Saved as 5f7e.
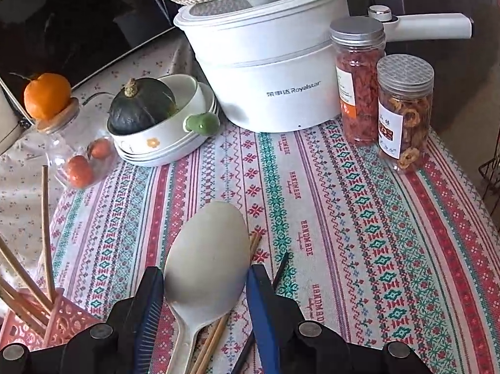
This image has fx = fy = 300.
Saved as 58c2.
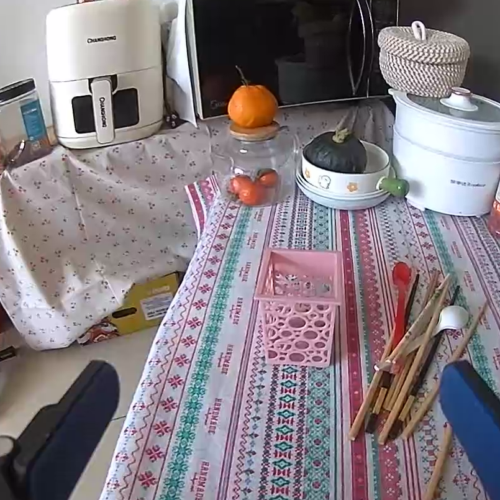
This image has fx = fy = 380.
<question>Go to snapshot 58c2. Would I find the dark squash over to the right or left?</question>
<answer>right</answer>
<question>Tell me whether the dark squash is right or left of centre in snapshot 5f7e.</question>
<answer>left</answer>
